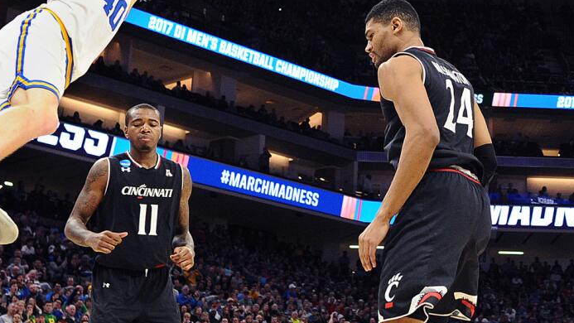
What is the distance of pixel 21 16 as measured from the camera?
501 centimetres

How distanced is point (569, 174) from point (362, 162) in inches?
368

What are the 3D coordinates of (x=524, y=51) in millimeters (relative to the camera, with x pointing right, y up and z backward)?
(10472, 4843, -41335)

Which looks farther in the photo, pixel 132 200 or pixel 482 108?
pixel 482 108

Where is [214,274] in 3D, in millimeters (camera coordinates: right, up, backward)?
(-2189, -3385, -28157)

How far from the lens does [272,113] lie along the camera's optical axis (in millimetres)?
38984

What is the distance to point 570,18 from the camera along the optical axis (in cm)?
4314

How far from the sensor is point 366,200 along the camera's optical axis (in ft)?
119

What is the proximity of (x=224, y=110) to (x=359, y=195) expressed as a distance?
6205 mm

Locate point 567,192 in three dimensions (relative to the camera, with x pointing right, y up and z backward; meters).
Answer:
(12.46, -1.37, -41.86)

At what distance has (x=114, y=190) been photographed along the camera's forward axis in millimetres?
6700

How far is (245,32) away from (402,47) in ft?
104

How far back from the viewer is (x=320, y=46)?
129ft

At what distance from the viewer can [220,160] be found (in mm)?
32073

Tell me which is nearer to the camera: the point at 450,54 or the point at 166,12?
the point at 166,12

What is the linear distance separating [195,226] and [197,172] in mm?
4500

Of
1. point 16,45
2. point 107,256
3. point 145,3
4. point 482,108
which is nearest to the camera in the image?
point 16,45

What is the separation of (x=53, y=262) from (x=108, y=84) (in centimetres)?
995

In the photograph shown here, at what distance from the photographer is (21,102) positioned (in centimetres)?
463

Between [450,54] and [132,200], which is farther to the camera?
[450,54]

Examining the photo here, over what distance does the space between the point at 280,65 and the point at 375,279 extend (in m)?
9.19

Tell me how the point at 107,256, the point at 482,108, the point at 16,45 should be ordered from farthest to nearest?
the point at 482,108
the point at 107,256
the point at 16,45

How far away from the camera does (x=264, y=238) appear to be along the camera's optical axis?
1470 inches
